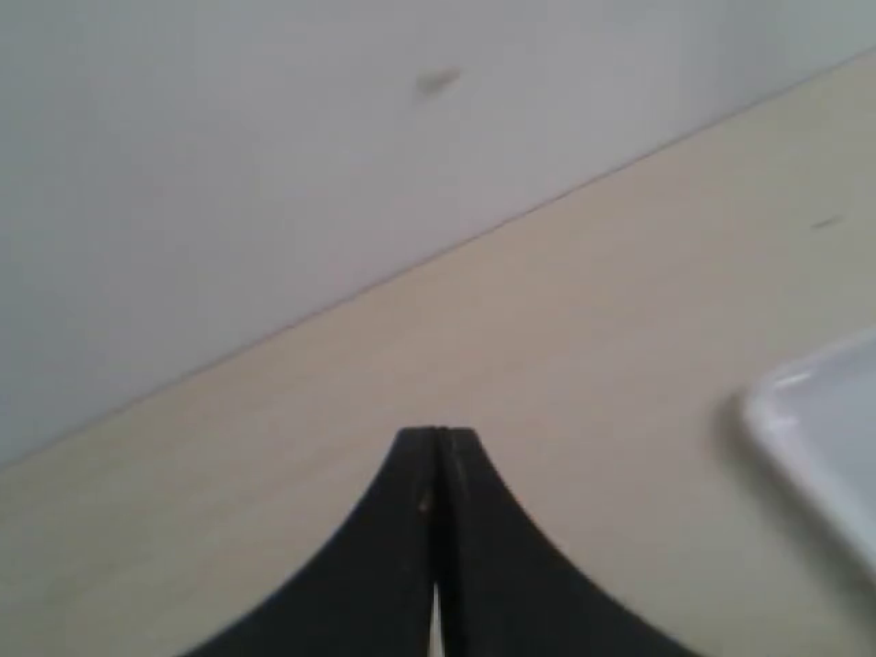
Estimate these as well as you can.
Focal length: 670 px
Give me the fingertip distance to the white tray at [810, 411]. In centimetres, please.
It's 27.0 centimeters.
